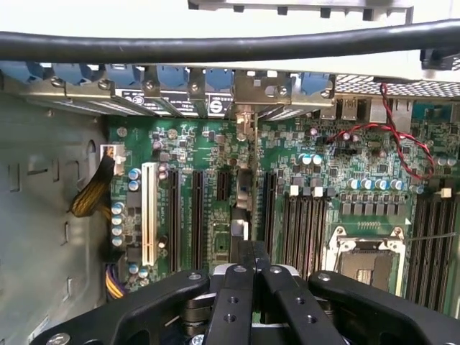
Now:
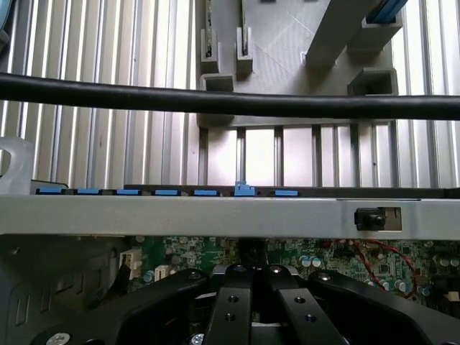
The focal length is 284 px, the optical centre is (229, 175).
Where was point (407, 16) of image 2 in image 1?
out of view
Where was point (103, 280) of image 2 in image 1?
[83, 172]
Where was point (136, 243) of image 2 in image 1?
[118, 137]
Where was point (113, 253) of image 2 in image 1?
[92, 147]
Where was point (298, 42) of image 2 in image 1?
out of view
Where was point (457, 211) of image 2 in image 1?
out of view
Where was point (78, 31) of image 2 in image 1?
out of view
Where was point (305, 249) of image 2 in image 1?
[305, 147]
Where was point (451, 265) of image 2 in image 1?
[447, 165]
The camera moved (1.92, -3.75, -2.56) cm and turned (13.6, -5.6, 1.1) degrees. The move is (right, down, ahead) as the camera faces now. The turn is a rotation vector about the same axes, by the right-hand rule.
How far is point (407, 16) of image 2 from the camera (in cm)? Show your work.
In image 1: out of view, so can't triangulate
Depth ≈ 30.9 cm
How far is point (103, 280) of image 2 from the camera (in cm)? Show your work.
In image 1: (83, 172)
Lens distortion: small
Without the rotation = (83, 172) rotated by (-13.6, 5.6, -1.1) degrees = (114, 242)
Disparity in y = 242 − 280 = -38 px
Pixels from centre = 242 − 175 = 67 px
Depth = (focal length × move down − pixels from centre × move ahead) / disparity = (284 × (-3.75) − 67 × (-2.56)) / (-38) = (-1065 − (-171.52)) / (-38) = -893.48 / (-38) = 23.5 cm
